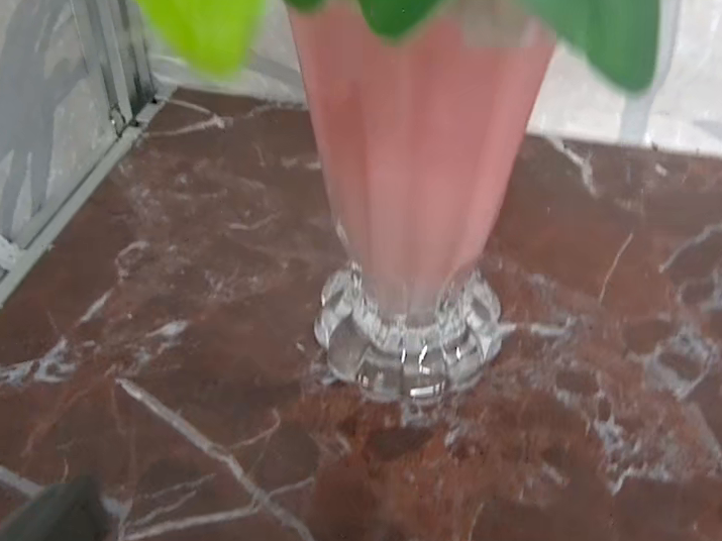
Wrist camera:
the surface at (143,352) or the surface at (15,182) nearer camera:
the surface at (143,352)
closer: the surface at (498,339) or the surface at (229,185):
the surface at (498,339)
the surface at (121,528) depth:
11.5 inches
depth at the surface at (685,303):
14.1 inches
the surface at (366,145) depth from viewpoint:
9.2 inches
the surface at (15,182)–the surface at (366,145) distance:
12.4 inches
